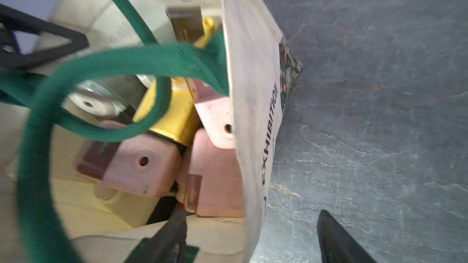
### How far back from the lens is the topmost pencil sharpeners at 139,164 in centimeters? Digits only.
15.9

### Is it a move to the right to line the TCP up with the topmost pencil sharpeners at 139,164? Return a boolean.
False

